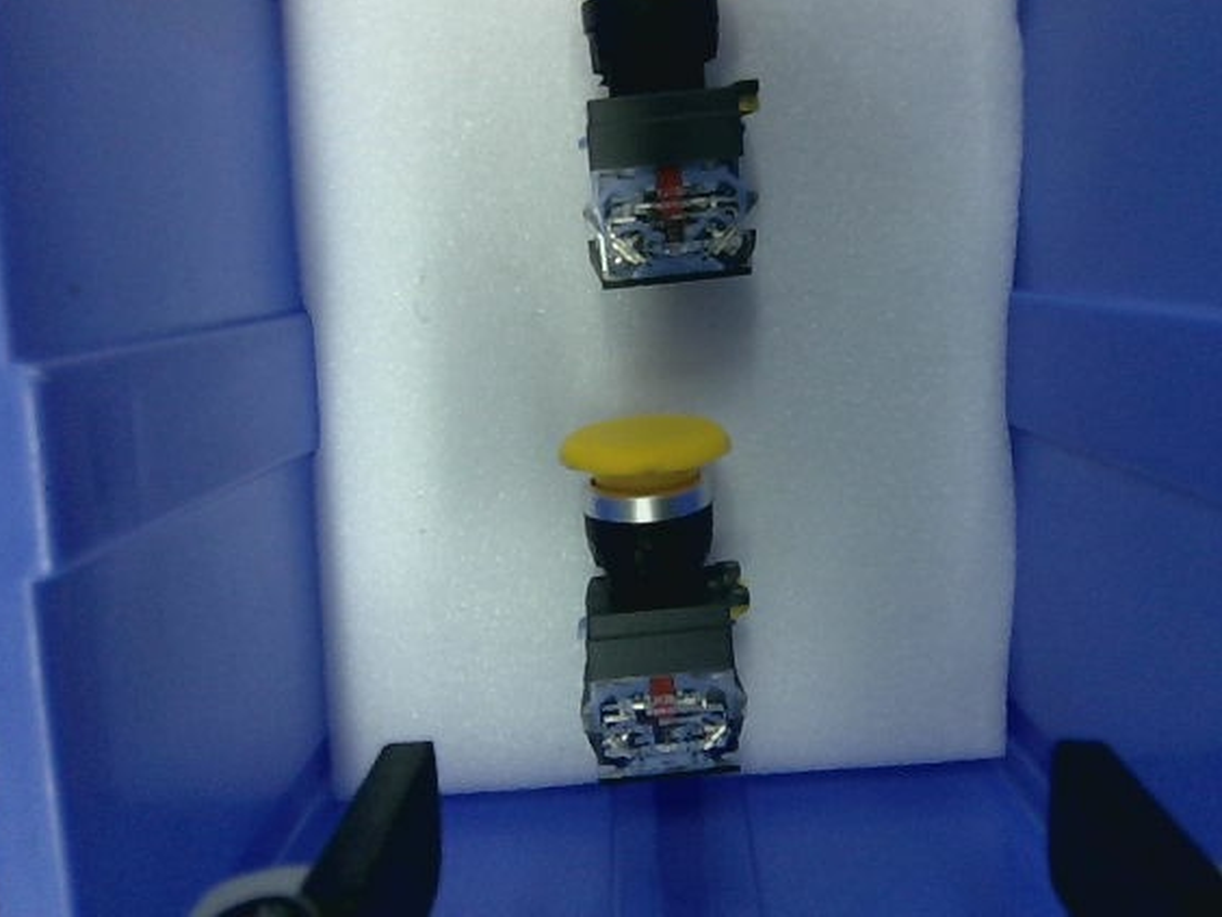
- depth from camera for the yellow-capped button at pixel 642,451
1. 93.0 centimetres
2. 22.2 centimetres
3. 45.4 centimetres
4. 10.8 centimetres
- 2
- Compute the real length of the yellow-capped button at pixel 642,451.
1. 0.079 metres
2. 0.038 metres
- 2
